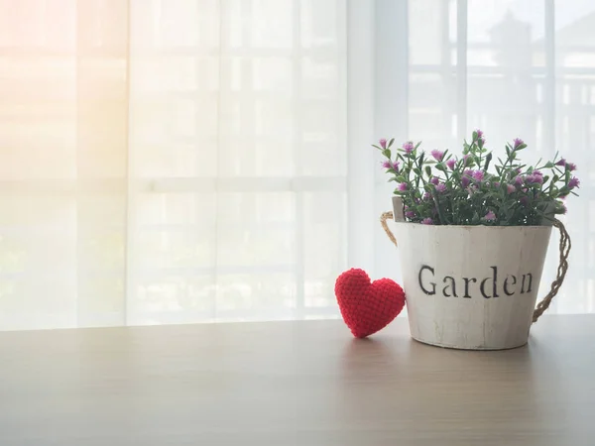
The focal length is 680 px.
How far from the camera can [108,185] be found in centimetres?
195

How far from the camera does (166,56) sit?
1.98 meters

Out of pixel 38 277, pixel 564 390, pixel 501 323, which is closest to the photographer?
pixel 564 390

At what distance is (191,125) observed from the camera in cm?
198

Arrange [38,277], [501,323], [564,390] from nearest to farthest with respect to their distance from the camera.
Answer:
[564,390], [501,323], [38,277]

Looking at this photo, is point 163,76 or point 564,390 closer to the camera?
point 564,390

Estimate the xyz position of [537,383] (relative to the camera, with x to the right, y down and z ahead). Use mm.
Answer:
(210, 140, 593)

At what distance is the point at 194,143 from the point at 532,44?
1086 millimetres

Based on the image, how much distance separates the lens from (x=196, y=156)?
6.49ft

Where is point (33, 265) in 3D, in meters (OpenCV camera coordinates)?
(-0.76, 0.12, 1.94)

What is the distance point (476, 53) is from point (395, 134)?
361mm

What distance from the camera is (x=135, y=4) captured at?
198cm

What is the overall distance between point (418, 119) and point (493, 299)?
1421 mm

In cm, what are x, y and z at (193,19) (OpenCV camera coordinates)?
(-30, -59, 198)

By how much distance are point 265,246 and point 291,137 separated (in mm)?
330

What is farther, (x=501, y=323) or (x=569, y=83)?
(x=569, y=83)

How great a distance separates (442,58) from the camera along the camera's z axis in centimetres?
208

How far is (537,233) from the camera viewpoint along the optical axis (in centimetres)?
74

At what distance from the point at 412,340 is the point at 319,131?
50.6 inches

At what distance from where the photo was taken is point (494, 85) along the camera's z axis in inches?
83.3

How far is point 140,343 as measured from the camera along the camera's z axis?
77cm

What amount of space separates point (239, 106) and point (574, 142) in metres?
1.05
